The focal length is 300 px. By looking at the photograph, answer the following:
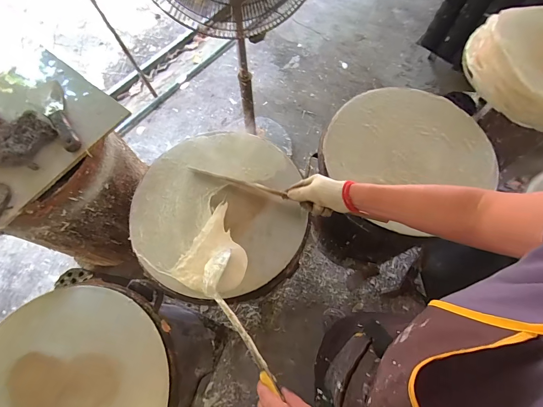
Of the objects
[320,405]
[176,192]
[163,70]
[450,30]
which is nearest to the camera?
[320,405]

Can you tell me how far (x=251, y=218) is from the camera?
2.137ft

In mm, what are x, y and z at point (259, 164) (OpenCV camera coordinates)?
(-28, -91, 695)

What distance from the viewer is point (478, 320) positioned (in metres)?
0.258

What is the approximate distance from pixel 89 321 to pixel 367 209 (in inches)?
22.79

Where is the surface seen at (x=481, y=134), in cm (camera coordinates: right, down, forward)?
(51.8, -16.9, 73.3)

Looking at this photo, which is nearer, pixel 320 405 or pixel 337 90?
pixel 320 405

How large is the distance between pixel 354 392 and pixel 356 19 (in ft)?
7.599

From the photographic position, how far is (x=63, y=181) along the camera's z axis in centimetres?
62.8

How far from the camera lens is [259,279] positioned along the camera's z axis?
0.606 metres

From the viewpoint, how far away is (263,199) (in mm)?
680

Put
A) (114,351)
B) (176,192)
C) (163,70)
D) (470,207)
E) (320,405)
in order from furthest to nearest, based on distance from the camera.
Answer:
(163,70) → (176,192) → (114,351) → (320,405) → (470,207)

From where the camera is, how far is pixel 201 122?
5.826 ft

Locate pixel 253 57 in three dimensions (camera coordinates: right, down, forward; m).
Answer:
(-0.117, -0.947, 1.918)

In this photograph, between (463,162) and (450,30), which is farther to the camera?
(450,30)

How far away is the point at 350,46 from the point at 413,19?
608 mm

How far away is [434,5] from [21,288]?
3.137 meters

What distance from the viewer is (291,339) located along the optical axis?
4.275ft

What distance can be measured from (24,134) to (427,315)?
77.8 centimetres

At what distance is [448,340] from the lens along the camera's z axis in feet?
0.876

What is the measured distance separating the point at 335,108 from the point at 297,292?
111.3 centimetres

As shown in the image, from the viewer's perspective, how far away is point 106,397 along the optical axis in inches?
21.13
